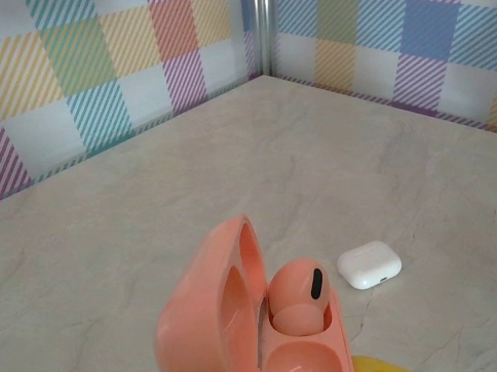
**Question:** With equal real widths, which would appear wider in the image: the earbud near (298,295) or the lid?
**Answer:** the lid

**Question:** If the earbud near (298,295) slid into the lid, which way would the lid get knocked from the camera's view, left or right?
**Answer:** left

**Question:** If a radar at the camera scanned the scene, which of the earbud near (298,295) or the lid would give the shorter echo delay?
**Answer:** the lid

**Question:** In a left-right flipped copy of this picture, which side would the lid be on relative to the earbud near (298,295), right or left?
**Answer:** right

